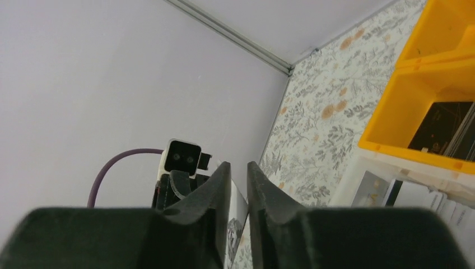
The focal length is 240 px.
(1) Left or right of the claw is the black vip card at (439, 126)?
Solution: Right.
(2) Measured only along the gripper's pointing direction, how far away from the fingertips is the black vip card at (439, 126)?
Solution: 129 millimeters.
